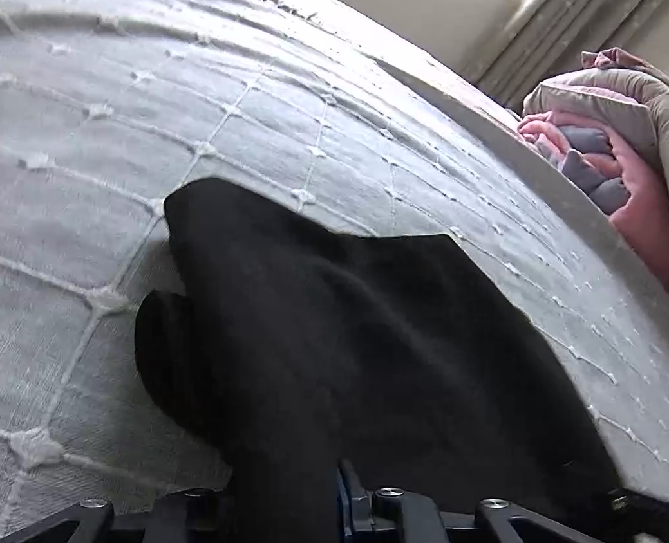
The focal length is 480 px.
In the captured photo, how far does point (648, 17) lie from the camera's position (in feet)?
6.080

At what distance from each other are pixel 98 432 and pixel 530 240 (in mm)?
516

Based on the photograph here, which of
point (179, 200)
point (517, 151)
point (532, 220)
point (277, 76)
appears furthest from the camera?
point (517, 151)

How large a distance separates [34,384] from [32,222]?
79mm

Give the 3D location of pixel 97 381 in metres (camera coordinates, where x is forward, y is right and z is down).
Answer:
(0.146, -0.080, 0.035)

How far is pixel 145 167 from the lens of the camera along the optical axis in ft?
0.793

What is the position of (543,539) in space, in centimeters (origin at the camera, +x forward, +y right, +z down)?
(7.5, 4.1, 4.9)

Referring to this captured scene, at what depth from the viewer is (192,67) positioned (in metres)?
0.358

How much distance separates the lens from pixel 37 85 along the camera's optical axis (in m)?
0.240

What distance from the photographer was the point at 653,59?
6.130ft

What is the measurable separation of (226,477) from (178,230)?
0.100m

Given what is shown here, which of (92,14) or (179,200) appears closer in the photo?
(179,200)

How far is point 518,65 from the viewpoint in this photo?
208.3 centimetres

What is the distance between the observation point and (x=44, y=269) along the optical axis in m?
0.163

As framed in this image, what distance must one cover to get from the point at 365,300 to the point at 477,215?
0.297 metres

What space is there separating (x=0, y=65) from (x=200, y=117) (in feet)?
0.472

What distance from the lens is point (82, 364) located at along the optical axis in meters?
0.146

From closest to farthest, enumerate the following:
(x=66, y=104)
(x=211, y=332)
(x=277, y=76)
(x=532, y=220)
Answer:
(x=211, y=332), (x=66, y=104), (x=277, y=76), (x=532, y=220)

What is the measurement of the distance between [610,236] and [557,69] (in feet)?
5.538

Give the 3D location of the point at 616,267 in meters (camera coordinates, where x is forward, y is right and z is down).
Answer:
(0.803, 0.534, -0.029)

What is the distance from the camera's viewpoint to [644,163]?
83.7 centimetres

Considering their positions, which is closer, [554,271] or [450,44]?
[554,271]

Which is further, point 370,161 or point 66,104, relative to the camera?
point 370,161
